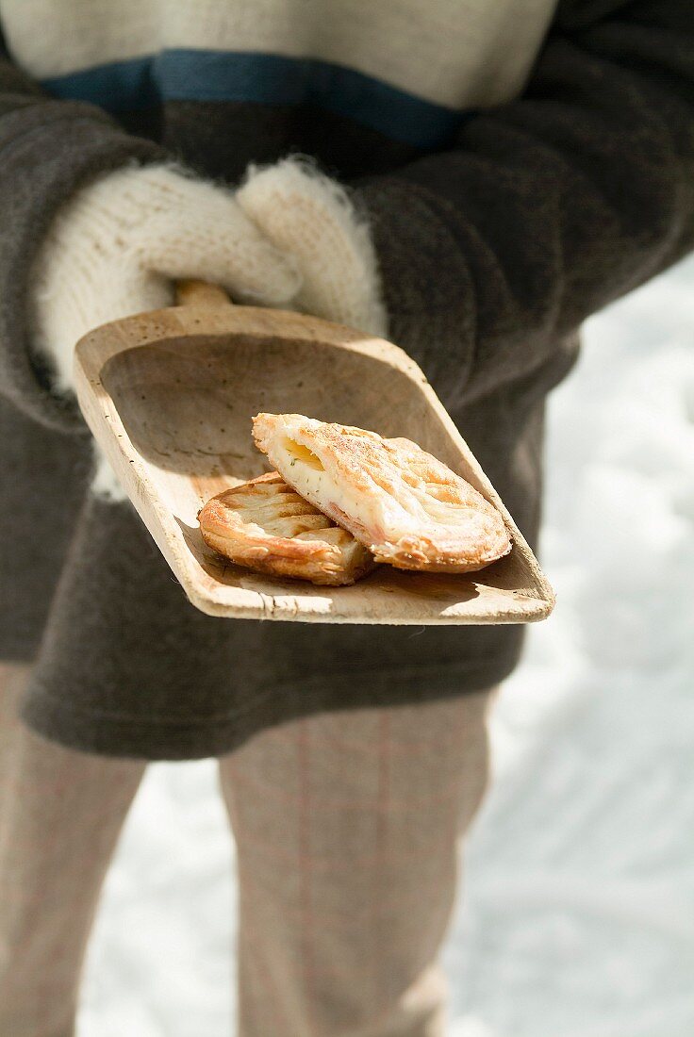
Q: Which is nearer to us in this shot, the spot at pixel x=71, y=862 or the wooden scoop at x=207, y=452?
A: The wooden scoop at x=207, y=452
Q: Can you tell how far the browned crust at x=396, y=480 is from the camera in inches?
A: ~31 inches
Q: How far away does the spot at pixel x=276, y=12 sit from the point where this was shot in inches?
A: ~38 inches
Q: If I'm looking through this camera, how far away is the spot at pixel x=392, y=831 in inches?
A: ~44 inches
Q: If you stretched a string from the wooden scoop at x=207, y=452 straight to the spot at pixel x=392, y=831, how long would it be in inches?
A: ~15 inches
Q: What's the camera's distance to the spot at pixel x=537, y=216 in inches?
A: ~38 inches
